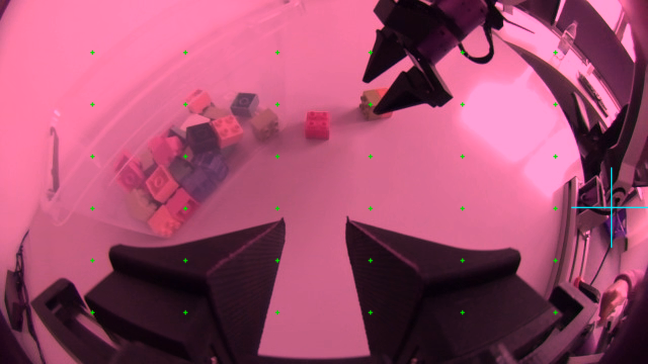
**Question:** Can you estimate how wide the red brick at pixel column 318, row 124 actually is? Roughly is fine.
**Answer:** 3 cm

